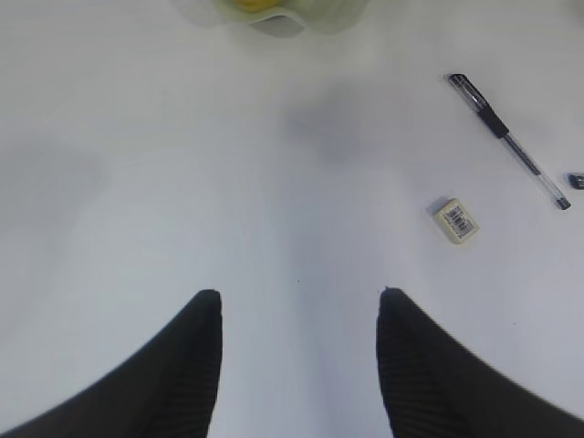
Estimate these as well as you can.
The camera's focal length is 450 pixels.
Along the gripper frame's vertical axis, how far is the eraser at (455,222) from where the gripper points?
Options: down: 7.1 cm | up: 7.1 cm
down: 7.1 cm
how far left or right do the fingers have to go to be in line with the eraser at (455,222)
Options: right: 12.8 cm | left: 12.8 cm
right: 12.8 cm
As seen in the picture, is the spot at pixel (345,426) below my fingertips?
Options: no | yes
yes
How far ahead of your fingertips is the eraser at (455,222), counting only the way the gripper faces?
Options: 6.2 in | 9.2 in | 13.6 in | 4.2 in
9.2 in
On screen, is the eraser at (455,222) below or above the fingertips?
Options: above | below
above
